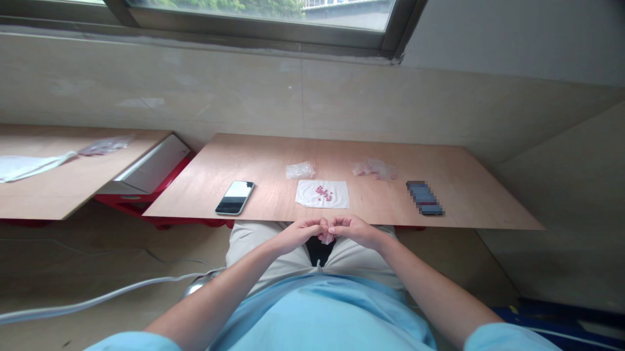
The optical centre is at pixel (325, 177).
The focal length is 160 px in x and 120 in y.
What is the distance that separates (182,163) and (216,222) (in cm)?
50.1

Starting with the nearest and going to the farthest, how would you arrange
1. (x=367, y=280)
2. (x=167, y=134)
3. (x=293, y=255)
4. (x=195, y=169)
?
(x=367, y=280) → (x=293, y=255) → (x=195, y=169) → (x=167, y=134)

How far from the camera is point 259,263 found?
29.3 cm

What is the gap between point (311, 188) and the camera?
1.811ft

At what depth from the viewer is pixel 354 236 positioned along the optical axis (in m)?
0.326

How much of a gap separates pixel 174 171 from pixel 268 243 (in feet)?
2.514

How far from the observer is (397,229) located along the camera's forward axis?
1.058 m

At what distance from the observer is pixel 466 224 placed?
0.504m

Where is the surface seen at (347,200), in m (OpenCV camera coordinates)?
(0.073, 0.100, 0.530)

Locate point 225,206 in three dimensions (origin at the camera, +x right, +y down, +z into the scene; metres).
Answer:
(-0.298, 0.112, 0.474)

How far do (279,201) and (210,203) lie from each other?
0.200 metres

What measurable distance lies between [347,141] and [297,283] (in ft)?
2.335

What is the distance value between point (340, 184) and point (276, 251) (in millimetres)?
345

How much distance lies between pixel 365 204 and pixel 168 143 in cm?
89.4

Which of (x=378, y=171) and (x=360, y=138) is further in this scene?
(x=360, y=138)

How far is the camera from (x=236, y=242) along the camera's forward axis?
16.87 inches

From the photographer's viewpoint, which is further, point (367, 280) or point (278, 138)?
point (278, 138)

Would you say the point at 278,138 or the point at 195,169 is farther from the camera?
the point at 278,138

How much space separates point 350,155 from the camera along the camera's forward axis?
695 millimetres

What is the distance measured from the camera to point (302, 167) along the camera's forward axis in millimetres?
605

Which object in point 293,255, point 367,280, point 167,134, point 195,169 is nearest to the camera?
point 367,280

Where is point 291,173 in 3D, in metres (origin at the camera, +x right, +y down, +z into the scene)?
(-0.126, -0.019, 0.587)

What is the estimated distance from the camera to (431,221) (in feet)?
1.635
